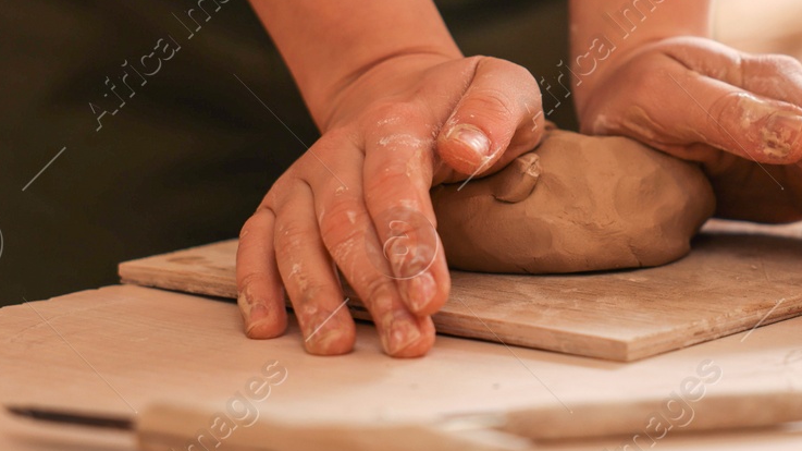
### Are the camera and the lump of clay separated by more than 0.5 meters?
Yes

### How far does the camera sit from the wooden board in m?
Maybe 0.765 meters.

### i need the depth for the surface at (497, 189)
In m, please.
Somewhere near 0.802 meters.

### What's the range from the camera to the surface at (577, 192) in m?
About 0.805 meters from the camera.

### I want to know how far the surface at (602, 352) is from the camera. In m, please.
Depth: 0.724 meters.

### how about the surface at (402, 118), is it farther than 2 meters from the camera
No

